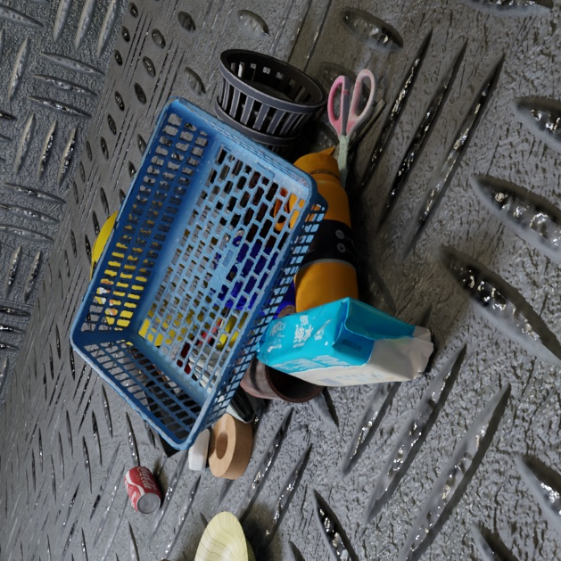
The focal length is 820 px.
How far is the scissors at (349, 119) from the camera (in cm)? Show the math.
Edge pixels: (373, 73), (337, 170)
Actual size parallel to the image plane ≈ 13.3 cm
Size in the image = √((373 - 337)² + (170 - 73)²) = 103 px
Distance from the camera = focal length · actual size / size in the image = 820 · 13.3 / 103 = 105.9 cm
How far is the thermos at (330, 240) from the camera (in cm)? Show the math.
Edge pixels: (301, 156), (320, 306)
Actual size parallel to the image plane ≈ 18.6 cm
Size in the image = √((320 - 301)² + (306 - 156)²) = 151 px
Distance from the camera = focal length · actual size / size in the image = 820 · 18.6 / 151 = 101.0 cm
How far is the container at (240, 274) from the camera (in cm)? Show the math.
Edge pixels: (212, 272), (296, 272)
Actual size parallel to the image plane ≈ 11.4 cm
Size in the image = 296 - 212 = 84 px
Distance from the camera = focal length · actual size / size in the image = 820 · 11.4 / 84 = 111.3 cm
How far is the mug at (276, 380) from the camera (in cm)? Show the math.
Edge pixels: (289, 304), (289, 403)
Actual size parallel to the image plane ≈ 12.6 cm
Size in the image = 403 - 304 = 99 px
Distance from the camera = focal length · actual size / size in the image = 820 · 12.6 / 99 = 104.4 cm
